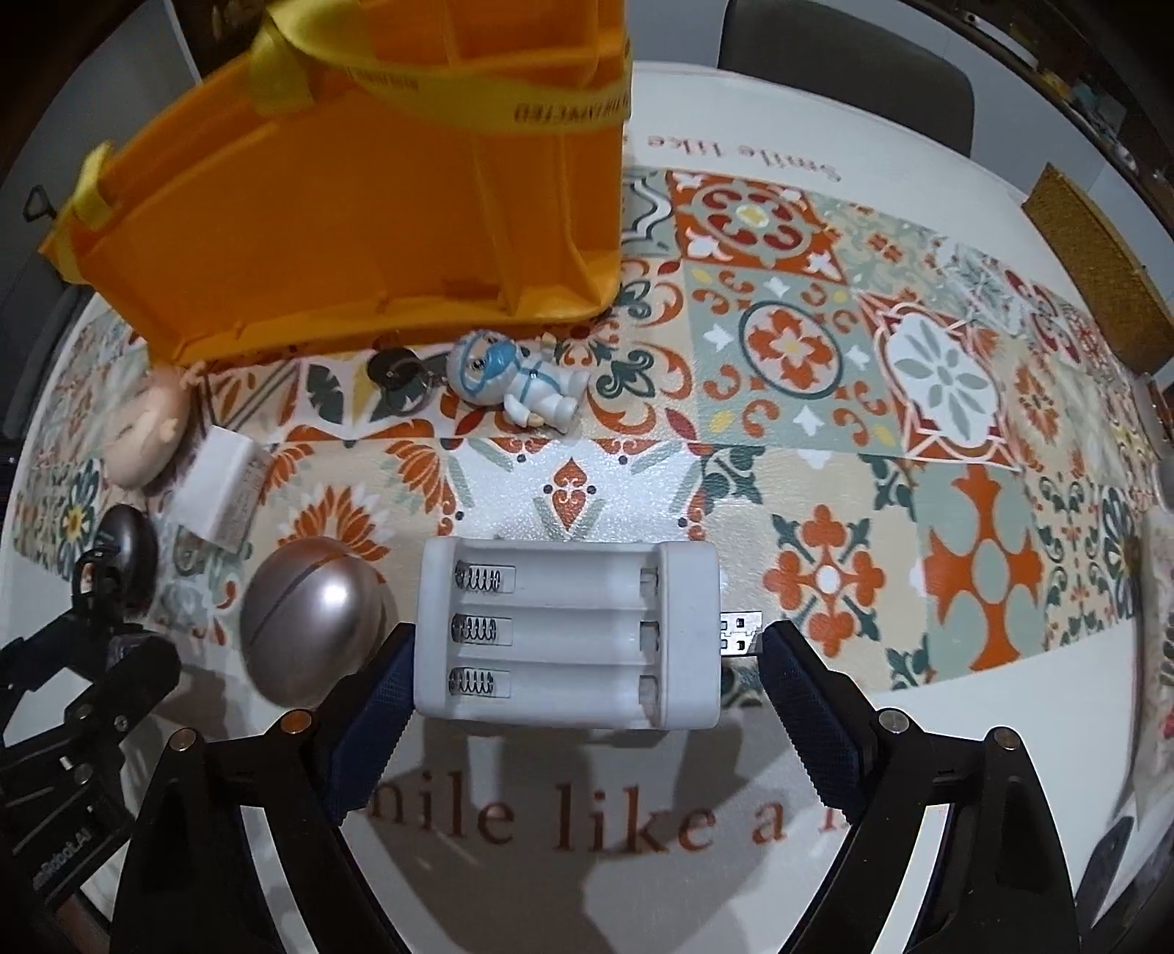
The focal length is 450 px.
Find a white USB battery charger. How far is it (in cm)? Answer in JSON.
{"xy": [532, 634], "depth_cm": 10.7}
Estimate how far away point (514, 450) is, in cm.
16.2
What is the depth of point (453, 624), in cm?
10.6
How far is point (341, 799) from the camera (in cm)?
6.1
